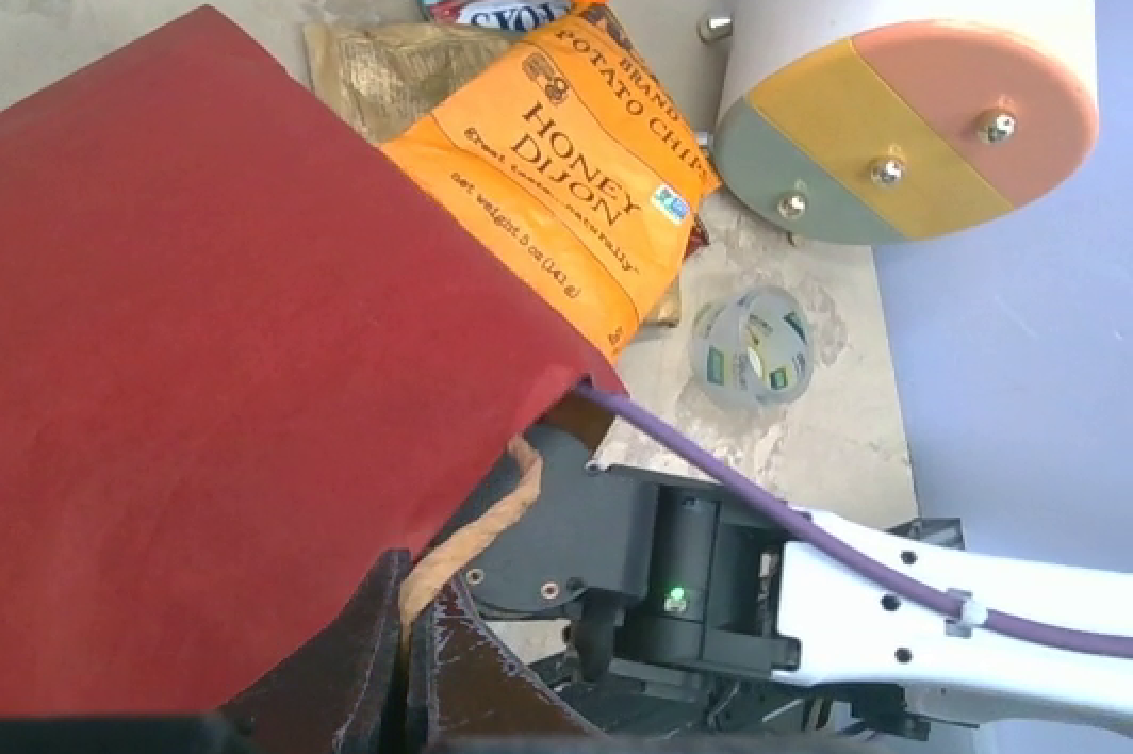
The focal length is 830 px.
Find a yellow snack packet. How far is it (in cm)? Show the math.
Location: (563, 158)
Endpoints: (486, 72), (682, 253)
Span in the image = sqrt((682 - 486)**2 + (253 - 72)**2) = 267 px
Actual span ~ 15.9 cm
Distance from the camera = focal length * actual span / span in the image = 830 * 15.9 / 267 = 49.4 cm
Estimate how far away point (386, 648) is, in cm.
9.6
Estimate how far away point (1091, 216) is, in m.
0.71
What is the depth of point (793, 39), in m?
0.55
